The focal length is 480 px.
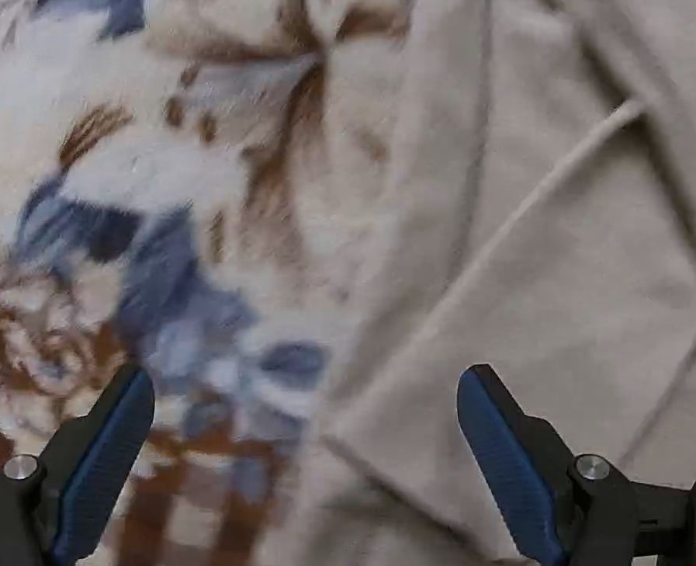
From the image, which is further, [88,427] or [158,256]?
[158,256]

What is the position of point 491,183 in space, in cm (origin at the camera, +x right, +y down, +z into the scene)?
(4.4, -2.9, 13.8)

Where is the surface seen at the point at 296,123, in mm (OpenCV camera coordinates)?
(-15, -47, 135)

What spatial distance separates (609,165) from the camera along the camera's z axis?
0.139 m

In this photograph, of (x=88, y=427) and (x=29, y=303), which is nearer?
(x=88, y=427)

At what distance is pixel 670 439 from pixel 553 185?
3.96 inches

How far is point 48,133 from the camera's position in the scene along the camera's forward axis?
5.07 inches

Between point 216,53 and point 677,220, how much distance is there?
6.66 inches

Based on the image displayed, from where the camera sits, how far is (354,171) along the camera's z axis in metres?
0.134

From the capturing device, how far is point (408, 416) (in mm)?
119

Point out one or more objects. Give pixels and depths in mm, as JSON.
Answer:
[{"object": "flowered blanket", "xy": [82, 39], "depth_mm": 132}, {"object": "beige garment", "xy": [594, 195], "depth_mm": 136}]

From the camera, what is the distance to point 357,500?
0.403 feet

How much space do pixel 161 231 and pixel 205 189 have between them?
18mm

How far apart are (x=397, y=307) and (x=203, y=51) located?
10.1 centimetres

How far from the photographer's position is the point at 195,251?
0.130 meters

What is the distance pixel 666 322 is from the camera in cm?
13.4

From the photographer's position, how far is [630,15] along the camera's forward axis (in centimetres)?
14.0
